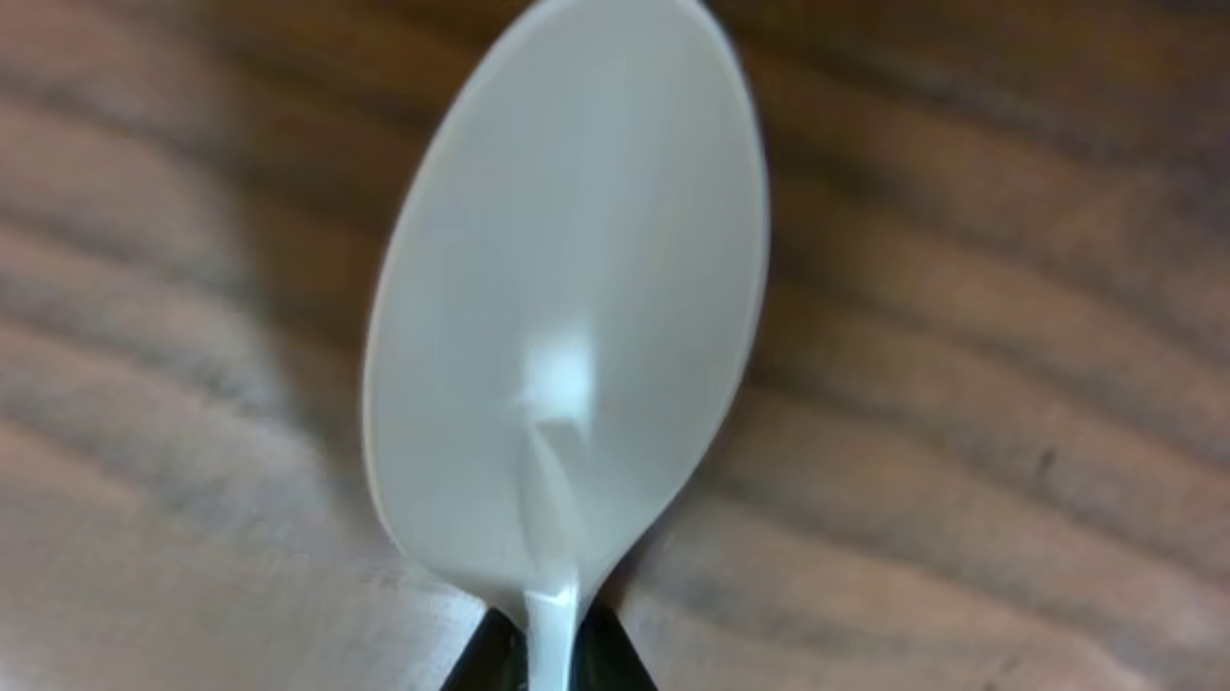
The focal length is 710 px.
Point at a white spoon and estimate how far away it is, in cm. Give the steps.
Pixel: (570, 327)
Opposite edges: (378, 289), (713, 434)
Size in pixels = √((713 - 378)² + (434 - 289)²) = 365 px
True size ≈ 3.9 cm
Distance = focal length · true size / size in pixels = 710 · 3.9 / 365 = 7.6 cm
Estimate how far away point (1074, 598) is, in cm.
9.6
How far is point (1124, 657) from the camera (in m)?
0.103
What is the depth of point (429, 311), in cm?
7.1
